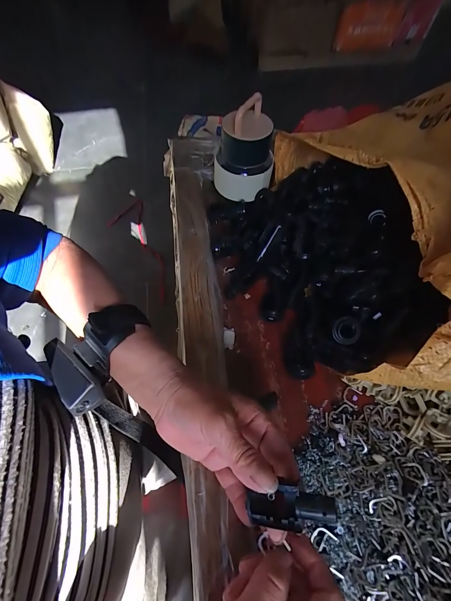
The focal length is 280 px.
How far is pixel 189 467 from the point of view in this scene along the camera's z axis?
245 millimetres

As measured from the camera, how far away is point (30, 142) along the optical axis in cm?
151.9

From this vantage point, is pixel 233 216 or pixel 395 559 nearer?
pixel 395 559

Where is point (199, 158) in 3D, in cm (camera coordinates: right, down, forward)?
(-4.2, -23.4, 46.0)

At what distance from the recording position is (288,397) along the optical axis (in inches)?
11.30

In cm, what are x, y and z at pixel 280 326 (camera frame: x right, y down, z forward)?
(6.4, 3.0, 32.3)

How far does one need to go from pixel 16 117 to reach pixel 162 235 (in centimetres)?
96.1

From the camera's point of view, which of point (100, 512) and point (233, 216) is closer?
point (100, 512)

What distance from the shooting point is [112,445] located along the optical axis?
27.7 cm

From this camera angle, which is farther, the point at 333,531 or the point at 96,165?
the point at 96,165

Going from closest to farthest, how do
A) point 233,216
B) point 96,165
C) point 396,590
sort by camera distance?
point 396,590 → point 233,216 → point 96,165

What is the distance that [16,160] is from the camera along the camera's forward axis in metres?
1.423

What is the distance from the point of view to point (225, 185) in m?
0.370

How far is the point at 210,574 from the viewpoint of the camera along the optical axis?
8.28 inches

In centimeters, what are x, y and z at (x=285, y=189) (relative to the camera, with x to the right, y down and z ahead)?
(8.4, -15.6, 39.2)

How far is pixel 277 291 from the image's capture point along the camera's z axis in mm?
335

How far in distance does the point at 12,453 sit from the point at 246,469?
0.143m

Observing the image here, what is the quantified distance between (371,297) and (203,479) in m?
0.234

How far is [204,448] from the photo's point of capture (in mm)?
220

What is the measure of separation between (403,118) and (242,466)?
1.620 feet

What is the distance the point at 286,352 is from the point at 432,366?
13.0 centimetres

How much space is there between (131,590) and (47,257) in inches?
13.20

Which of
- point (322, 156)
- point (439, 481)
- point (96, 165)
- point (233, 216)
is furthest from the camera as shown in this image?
point (96, 165)
